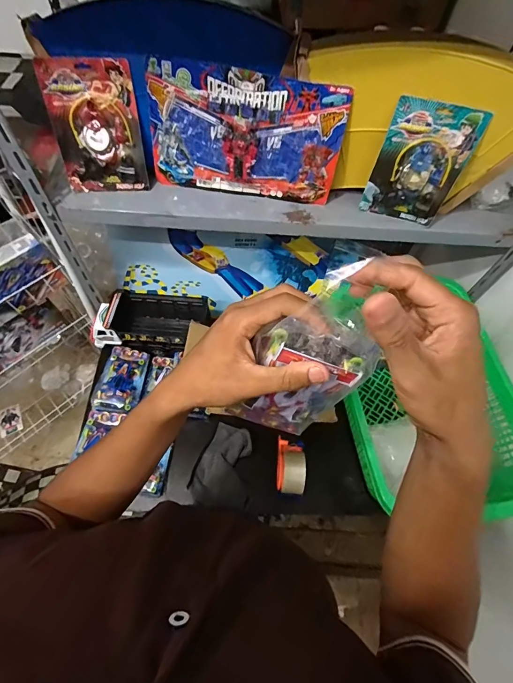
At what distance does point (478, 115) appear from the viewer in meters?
0.570

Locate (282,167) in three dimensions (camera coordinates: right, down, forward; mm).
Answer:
(49, -324, 662)

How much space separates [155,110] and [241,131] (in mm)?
161

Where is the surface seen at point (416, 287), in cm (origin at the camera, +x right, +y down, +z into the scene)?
(10.8, -3.6, 24.0)

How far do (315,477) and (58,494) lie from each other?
0.613m

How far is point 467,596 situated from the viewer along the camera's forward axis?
0.316 m

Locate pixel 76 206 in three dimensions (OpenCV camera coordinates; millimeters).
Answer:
(-362, -271, 712)

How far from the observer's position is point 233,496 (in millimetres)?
813

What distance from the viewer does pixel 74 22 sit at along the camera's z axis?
0.566m

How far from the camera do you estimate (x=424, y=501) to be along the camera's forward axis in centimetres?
29.2

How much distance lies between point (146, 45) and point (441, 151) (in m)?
0.554

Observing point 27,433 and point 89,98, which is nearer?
point 89,98

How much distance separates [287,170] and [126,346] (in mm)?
603

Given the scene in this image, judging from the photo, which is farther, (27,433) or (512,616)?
(27,433)

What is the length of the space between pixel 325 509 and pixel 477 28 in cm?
153.7

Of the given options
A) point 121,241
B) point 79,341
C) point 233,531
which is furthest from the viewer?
point 79,341

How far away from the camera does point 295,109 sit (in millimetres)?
603

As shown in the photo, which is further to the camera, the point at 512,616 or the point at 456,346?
the point at 512,616

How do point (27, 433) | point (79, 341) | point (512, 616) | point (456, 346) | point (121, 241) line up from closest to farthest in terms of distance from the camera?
point (456, 346) → point (512, 616) → point (121, 241) → point (27, 433) → point (79, 341)

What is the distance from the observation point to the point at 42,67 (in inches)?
22.71

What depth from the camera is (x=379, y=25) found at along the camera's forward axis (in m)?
1.214

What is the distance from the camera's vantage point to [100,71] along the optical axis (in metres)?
0.591

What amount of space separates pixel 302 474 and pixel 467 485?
54.0cm
